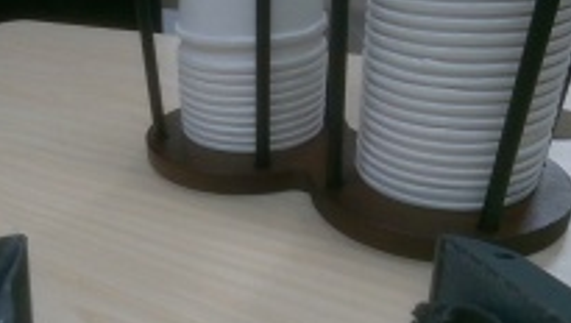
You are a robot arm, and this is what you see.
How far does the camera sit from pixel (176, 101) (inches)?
About 16.0in from the camera.
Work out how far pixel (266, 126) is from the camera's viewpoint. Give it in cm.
The camera is 28.2cm from pixel (266, 126).
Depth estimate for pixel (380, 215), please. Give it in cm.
Close to 25.1cm.
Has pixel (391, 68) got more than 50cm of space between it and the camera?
No.
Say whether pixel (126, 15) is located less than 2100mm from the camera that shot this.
Yes.
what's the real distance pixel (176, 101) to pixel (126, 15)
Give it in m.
Just about 1.302m.
